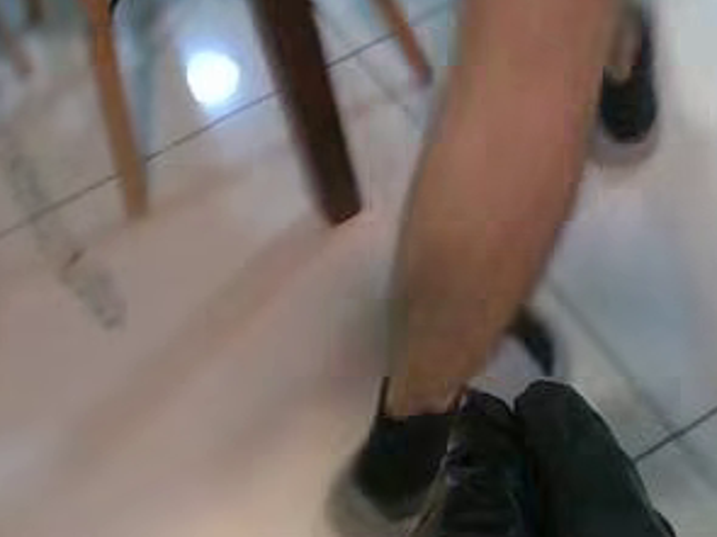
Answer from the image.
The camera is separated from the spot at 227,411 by 88 cm.
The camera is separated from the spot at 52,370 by 93 cm.
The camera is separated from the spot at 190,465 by 87 cm.
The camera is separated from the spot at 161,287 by 96 cm.
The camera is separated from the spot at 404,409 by 71 cm.
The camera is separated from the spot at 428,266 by 58 cm.
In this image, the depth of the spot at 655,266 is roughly 90 cm.
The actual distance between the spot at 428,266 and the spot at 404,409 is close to 17 cm.
